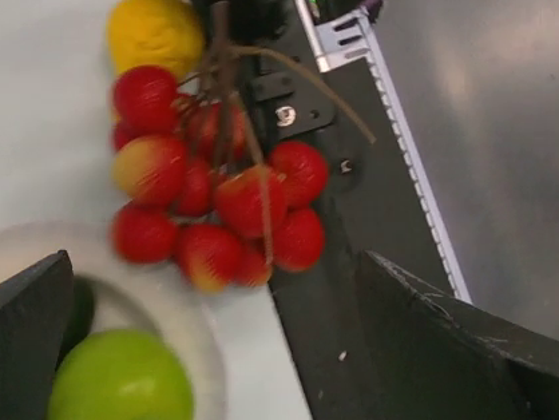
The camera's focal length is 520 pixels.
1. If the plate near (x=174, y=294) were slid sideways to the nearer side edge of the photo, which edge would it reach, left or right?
Left.
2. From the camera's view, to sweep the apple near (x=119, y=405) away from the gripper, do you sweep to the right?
No.
